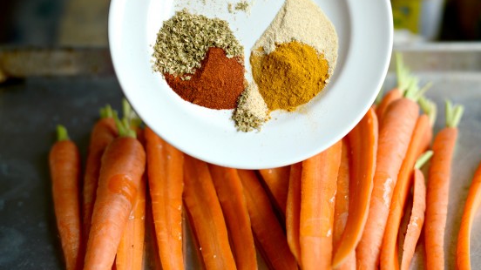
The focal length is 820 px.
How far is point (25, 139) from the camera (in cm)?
69.6
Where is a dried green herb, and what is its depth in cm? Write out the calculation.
Location: (191, 43)
Edge pixels: (153, 53), (232, 31)
Apparent size = √((232 − 153)² + (53 − 31)²) = 82 px
Real size ≈ 5.5 cm
Distance from the camera = focal length × real size ÷ apparent size = 820 × 5.5 ÷ 82 = 55.0 cm
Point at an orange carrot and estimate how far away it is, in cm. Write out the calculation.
Location: (358, 183)
Edge pixels: (335, 266), (370, 108)
Apparent size = √((370 − 335)² + (266 − 108)²) = 162 px
Real size ≈ 11.7 cm
Distance from the camera = focal length × real size ÷ apparent size = 820 × 11.7 ÷ 162 = 59.2 cm
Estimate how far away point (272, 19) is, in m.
0.571
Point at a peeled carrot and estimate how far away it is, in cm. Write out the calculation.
Location: (93, 163)
Edge pixels: (83, 238), (107, 105)
Apparent size = √((107 − 83)² + (238 − 105)²) = 135 px
Real size ≈ 10.8 cm
Distance from the camera = focal length × real size ÷ apparent size = 820 × 10.8 ÷ 135 = 65.6 cm
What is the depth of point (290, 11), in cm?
56.5
